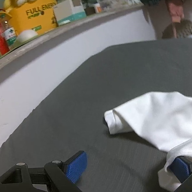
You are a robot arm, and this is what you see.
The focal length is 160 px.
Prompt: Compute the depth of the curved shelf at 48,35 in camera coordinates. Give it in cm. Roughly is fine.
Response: 45 centimetres

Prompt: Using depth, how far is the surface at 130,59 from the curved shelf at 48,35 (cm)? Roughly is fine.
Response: 26 centimetres

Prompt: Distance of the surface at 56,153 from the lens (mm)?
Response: 263 millimetres

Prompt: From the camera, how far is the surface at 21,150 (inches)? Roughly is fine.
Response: 12 inches

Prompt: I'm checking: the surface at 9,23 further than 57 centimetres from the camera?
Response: yep

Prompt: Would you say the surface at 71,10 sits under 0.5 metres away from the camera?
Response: nope

